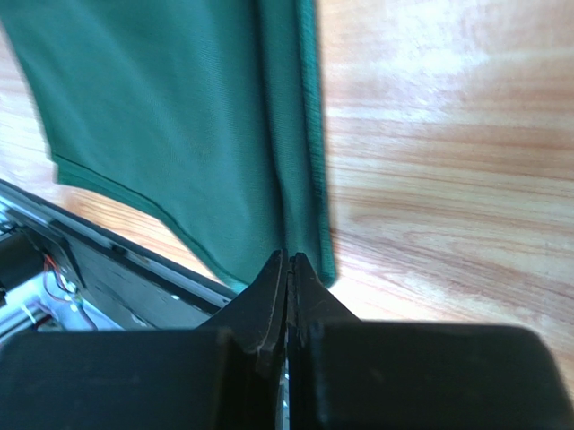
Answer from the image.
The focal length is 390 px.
> What distance separates the spot at pixel (308, 159) from the camera?
A) 0.145 m B) 0.313 m
A
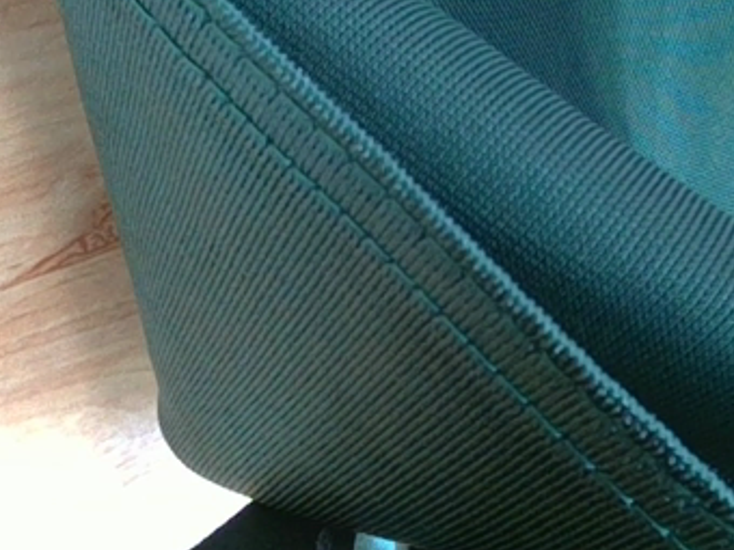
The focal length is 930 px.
> What distance separates the spot at pixel (132, 26) from the camera?
A) 0.027 m B) 0.039 m C) 0.057 m D) 0.084 m
D
